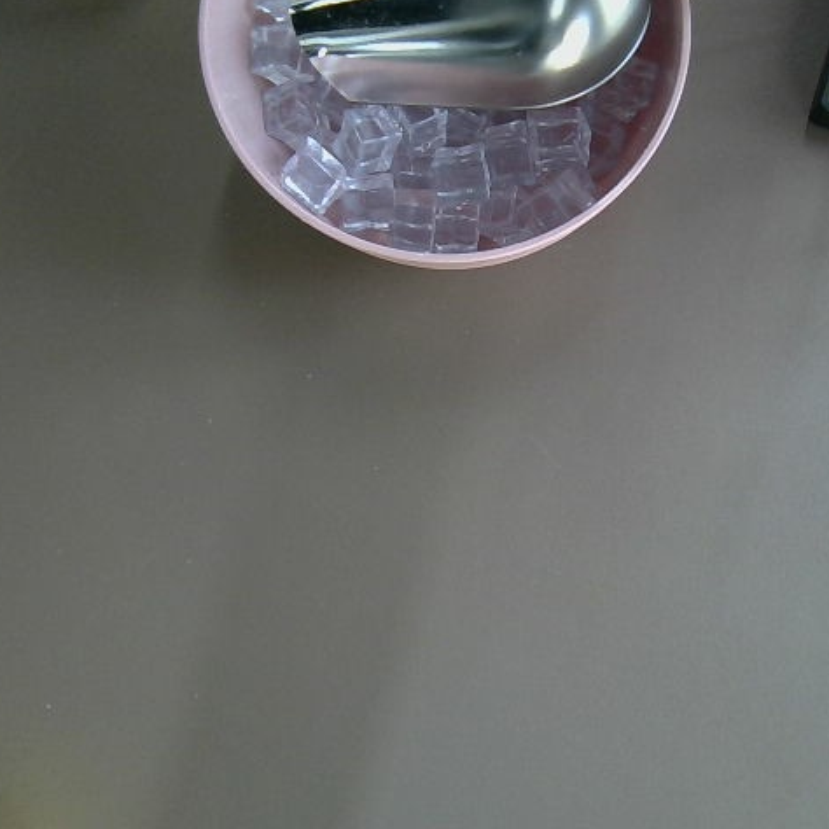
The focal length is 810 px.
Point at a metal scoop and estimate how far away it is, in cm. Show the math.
Location: (473, 23)
Endpoints: (305, 49), (635, 49)
Span in pixels = 635 − 305 = 330 px
True span ≈ 14.1 cm
Depth = focal length × true span ÷ span in pixels = 810 × 14.1 ÷ 330 = 34.6 cm
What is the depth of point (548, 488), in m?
0.404
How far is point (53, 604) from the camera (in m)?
0.394
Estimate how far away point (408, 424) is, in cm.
40.6
